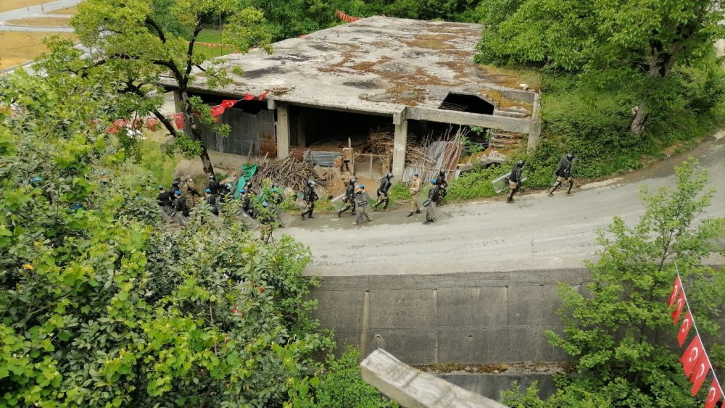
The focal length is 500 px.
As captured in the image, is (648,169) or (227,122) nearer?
(648,169)

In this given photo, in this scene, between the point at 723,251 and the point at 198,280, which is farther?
the point at 723,251

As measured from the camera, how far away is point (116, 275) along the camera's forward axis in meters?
5.62

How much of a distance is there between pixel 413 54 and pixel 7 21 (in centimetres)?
4735

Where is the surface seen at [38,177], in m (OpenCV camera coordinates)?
(-4.19, -0.35, 6.45)

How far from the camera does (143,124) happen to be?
1570cm

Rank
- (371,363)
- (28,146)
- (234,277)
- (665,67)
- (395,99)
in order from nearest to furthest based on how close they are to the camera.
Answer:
(371,363)
(28,146)
(234,277)
(665,67)
(395,99)

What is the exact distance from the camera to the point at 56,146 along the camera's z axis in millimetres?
6684

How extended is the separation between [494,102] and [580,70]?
15.6 feet

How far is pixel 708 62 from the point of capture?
524 inches

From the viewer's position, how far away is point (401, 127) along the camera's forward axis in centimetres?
1719

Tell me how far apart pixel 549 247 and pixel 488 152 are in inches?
230

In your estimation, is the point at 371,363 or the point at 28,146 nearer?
the point at 371,363

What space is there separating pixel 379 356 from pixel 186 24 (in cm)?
1370

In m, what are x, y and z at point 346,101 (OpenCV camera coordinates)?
(-0.57, -3.60, 17.55)

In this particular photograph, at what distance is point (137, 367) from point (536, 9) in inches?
571

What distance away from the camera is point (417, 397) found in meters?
3.65

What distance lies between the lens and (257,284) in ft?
23.5

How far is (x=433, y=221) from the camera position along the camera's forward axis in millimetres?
14250

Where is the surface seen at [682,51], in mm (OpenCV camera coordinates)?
(8528, -4076, 13266)

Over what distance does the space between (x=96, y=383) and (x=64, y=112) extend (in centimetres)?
392

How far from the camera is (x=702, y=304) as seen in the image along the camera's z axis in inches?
320

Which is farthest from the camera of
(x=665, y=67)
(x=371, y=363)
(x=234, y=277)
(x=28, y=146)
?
(x=665, y=67)
